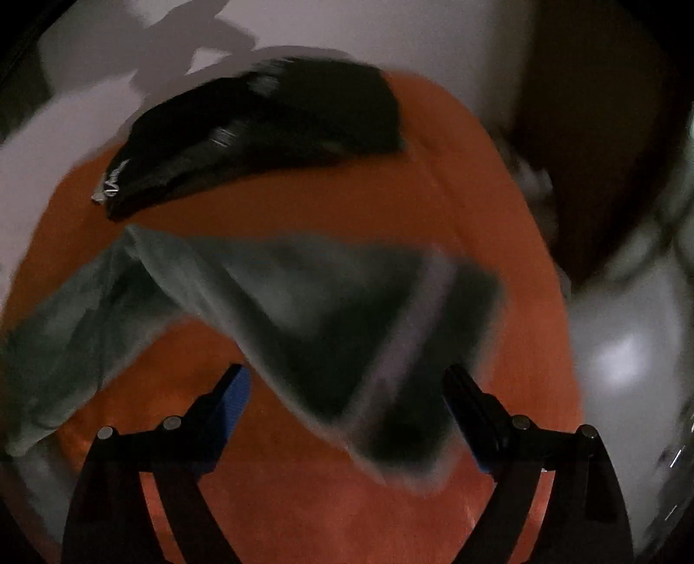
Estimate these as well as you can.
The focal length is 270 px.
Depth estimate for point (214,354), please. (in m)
0.221
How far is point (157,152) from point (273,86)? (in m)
0.203
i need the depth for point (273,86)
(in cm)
30.1
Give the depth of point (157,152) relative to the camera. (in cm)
29.1
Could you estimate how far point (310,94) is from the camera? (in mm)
299
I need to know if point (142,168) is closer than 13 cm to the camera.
no
